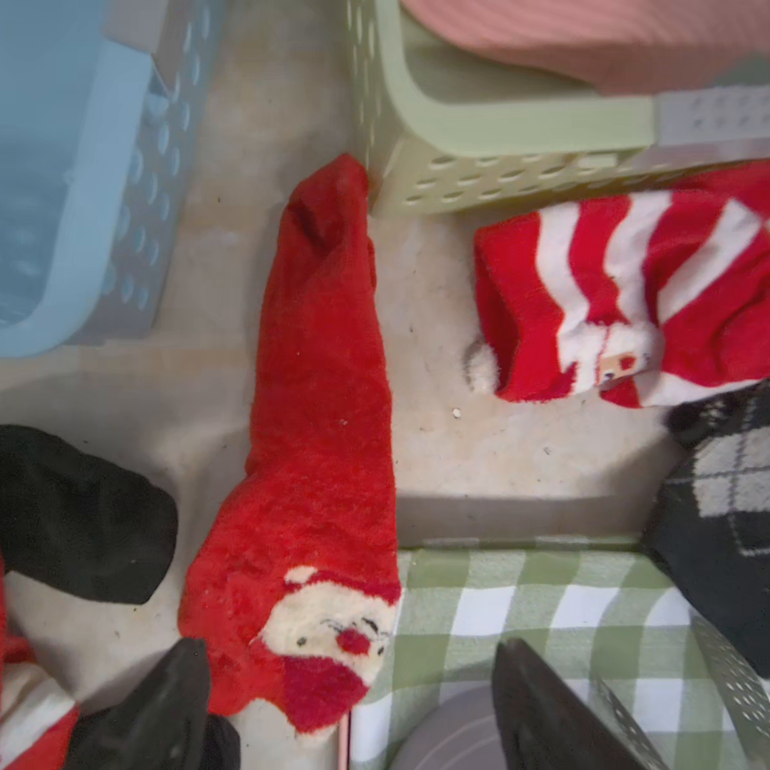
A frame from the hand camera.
Question: gripper to the fuzzy red sock near column 321, row 413 move?? left right up down fwd back
I need it in centimeters. Leave out the unit. Count right and up and forward as positive.
Answer: -0.6, +1.9, +7.0

Question: Am I, at my fingertips, closer than 22 cm to the green-and-white checked cloth near column 575, row 613? (Y/N)
Answer: Y

